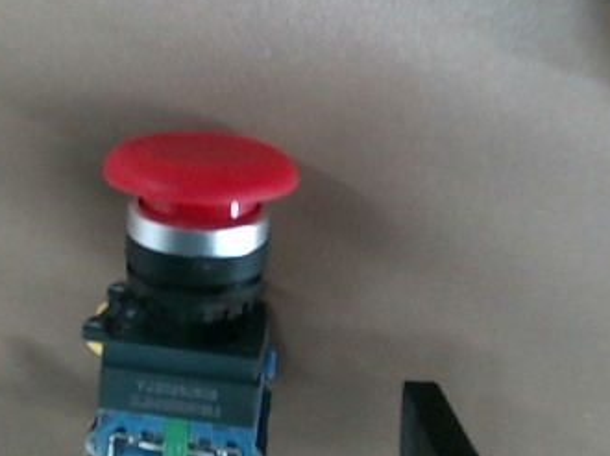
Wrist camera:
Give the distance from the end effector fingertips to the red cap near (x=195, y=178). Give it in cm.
5.9 centimetres

